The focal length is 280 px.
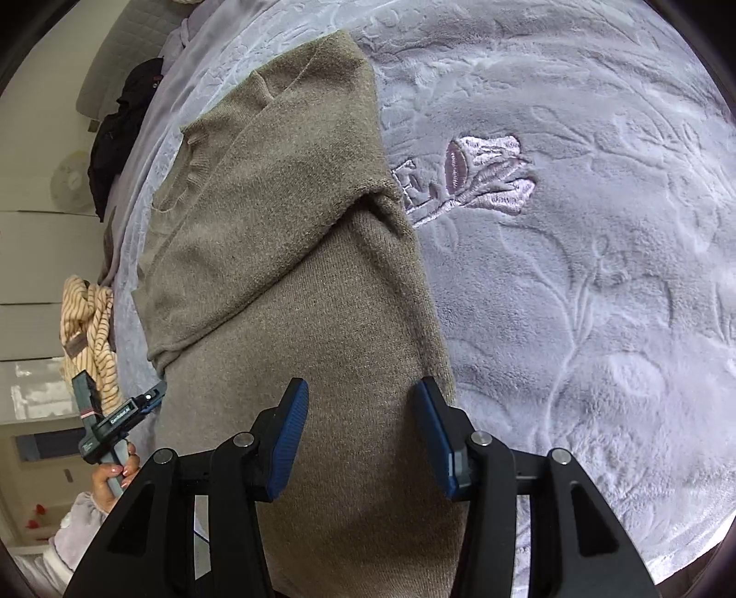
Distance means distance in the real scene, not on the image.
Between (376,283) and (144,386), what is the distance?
520 mm

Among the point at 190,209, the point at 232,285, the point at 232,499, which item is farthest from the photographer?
the point at 190,209

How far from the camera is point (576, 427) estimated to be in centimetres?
7.5

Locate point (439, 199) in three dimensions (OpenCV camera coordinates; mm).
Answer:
(37, -54, 122)

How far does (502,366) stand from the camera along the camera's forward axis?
98 millimetres

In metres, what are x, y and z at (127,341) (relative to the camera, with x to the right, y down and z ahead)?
(-0.526, 0.060, 0.475)

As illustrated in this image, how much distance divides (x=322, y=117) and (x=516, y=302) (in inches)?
6.05

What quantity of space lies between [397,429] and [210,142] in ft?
0.922

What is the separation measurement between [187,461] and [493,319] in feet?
0.393

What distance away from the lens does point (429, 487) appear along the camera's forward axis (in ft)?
0.354

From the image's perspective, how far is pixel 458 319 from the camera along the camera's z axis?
0.362 ft

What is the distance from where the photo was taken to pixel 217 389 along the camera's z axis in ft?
0.648

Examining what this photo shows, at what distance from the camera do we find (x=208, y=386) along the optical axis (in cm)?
20.7

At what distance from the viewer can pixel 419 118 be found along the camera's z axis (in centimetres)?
12.4

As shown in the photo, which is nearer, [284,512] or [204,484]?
[204,484]

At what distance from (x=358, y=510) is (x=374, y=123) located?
0.203 meters

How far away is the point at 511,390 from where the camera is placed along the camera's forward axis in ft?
0.311

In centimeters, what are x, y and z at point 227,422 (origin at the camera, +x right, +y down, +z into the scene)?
(-10.1, 8.2, 18.7)

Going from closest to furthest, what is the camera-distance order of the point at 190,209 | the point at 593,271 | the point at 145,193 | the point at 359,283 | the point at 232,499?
the point at 232,499 < the point at 593,271 < the point at 359,283 < the point at 190,209 < the point at 145,193

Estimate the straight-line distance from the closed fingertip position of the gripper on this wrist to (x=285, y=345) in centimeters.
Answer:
5.6

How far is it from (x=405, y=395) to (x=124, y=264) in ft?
2.239

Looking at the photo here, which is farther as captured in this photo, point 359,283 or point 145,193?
point 145,193

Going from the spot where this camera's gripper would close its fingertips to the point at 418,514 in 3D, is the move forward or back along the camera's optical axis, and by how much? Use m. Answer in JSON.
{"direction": "back", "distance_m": 0.022}

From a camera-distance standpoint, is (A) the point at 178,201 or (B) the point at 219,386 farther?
(A) the point at 178,201

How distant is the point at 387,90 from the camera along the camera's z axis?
0.133m

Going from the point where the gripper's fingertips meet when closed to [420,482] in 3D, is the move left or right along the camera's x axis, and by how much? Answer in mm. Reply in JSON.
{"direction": "right", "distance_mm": 26}

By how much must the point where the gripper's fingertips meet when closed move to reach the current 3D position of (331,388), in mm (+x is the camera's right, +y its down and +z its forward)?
(-16, 0, 10)
